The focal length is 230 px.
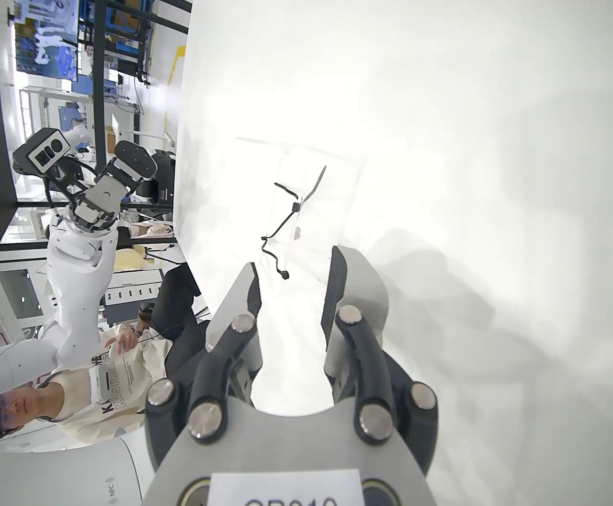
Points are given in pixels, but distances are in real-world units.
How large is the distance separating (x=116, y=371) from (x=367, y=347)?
118.2 cm

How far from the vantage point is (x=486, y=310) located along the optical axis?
100 millimetres

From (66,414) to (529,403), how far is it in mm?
1239

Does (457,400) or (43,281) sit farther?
(43,281)

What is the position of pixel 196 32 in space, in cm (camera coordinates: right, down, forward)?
(-15.9, -32.6, 34.2)

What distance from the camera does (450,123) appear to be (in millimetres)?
106

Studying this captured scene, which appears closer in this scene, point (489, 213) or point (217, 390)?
point (217, 390)

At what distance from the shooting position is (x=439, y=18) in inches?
4.07

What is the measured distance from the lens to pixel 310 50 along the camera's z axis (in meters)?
0.171

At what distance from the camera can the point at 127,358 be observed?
0.902m

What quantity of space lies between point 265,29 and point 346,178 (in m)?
0.181

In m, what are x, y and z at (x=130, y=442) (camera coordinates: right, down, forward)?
(-0.295, 0.354, 0.375)

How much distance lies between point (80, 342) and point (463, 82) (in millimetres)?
692

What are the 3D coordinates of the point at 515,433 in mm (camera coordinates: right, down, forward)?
(98, 87, 91)

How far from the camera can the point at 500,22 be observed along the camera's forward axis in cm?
8.5

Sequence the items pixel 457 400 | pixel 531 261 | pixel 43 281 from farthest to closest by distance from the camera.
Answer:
pixel 43 281 → pixel 457 400 → pixel 531 261

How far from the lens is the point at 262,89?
22.2 cm

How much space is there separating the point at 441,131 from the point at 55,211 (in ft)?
1.754

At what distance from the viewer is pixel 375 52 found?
0.132 meters

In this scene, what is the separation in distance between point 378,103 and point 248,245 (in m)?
0.189

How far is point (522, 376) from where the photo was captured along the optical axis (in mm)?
90

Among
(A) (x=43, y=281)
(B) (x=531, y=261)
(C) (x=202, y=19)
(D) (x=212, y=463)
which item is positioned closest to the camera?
(D) (x=212, y=463)

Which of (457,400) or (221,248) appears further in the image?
(221,248)
